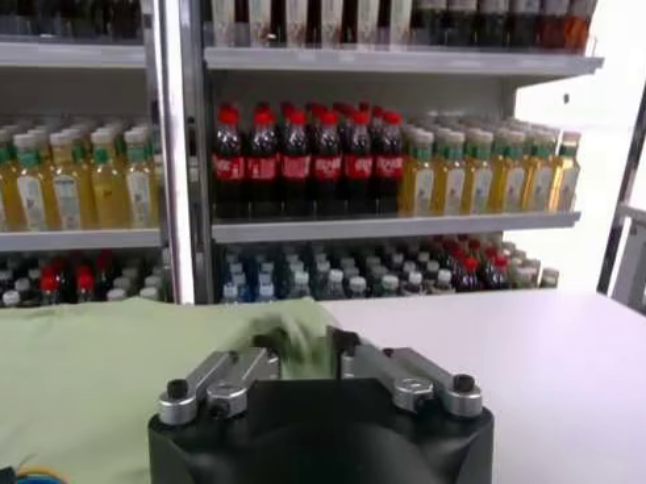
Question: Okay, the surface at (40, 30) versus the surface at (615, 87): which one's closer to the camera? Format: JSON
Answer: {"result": "surface at (40, 30)"}

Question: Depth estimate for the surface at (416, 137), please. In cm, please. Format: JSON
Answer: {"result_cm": 99.7}

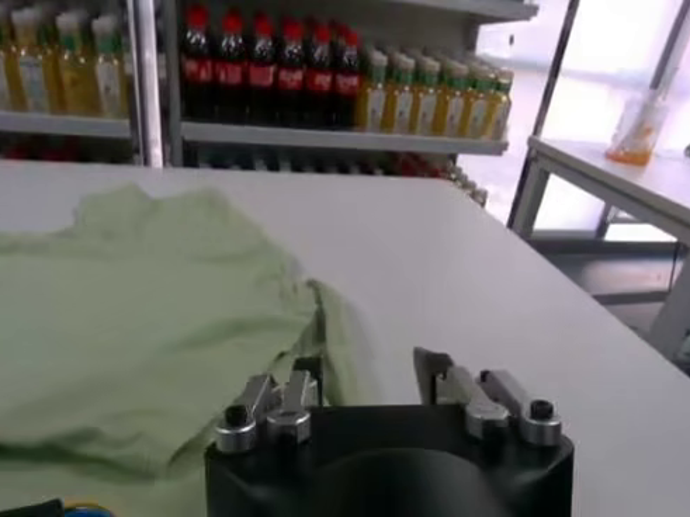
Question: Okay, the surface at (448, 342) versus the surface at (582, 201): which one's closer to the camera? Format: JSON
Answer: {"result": "surface at (448, 342)"}

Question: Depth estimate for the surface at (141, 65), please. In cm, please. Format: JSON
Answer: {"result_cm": 93.9}

